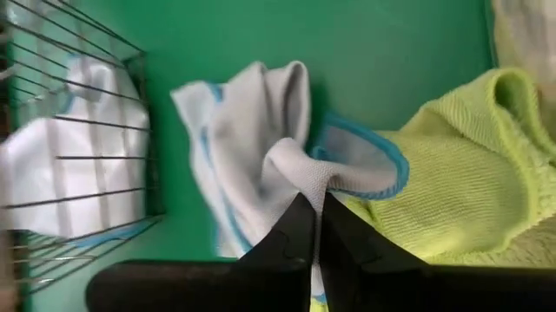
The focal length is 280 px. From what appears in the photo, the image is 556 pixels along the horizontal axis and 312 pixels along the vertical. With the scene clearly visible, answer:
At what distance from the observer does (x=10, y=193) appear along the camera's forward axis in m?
0.269

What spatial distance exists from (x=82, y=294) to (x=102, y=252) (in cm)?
6.0

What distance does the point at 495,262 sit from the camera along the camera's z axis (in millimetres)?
153

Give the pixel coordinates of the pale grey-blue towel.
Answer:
(260, 138)

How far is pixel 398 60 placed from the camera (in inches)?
7.14

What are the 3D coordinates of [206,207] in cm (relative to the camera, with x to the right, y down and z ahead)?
(-6.3, 4.2, 24.0)

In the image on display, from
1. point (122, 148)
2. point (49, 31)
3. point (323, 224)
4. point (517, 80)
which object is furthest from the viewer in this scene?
point (49, 31)

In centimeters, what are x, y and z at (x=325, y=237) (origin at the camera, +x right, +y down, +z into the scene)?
(1.4, 2.4, 8.5)

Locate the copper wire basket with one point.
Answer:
[78, 130]

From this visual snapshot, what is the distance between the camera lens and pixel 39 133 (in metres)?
0.238

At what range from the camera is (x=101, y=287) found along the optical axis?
36 millimetres

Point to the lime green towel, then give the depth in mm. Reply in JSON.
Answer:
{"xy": [460, 173], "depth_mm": 137}

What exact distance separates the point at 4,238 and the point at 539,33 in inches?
20.86

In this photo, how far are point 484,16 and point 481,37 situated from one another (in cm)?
1.2

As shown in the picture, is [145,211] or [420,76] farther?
[145,211]

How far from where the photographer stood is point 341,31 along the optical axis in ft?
0.639

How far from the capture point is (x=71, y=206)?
232mm

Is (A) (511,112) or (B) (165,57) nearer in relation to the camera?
(A) (511,112)

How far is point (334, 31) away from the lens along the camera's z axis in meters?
0.197

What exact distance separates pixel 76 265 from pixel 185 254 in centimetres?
15.6
